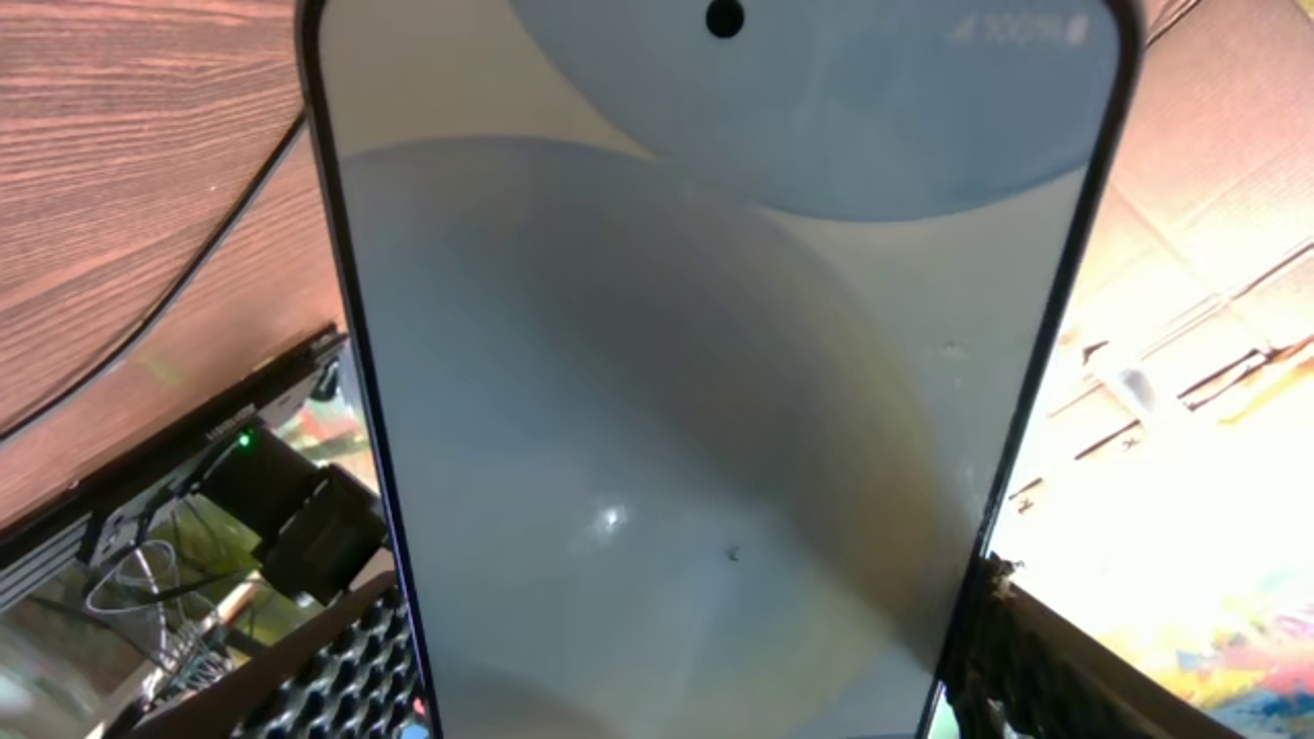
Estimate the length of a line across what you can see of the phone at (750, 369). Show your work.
Real size ≈ 7.2 cm
Edge pixels: (362, 369), (1041, 369)
Size in the image = 1041 - 362 = 679 px
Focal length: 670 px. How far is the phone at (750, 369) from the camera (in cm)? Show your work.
Distance = focal length · real size / size in the image = 670 · 7.2 / 679 = 7.1 cm
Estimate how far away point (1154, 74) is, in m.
0.717
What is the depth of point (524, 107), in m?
0.061
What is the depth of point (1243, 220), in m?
0.763
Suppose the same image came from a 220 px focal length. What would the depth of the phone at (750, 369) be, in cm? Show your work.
Distance = focal length · real size / size in the image = 220 · 7.2 / 679 = 2.3 cm
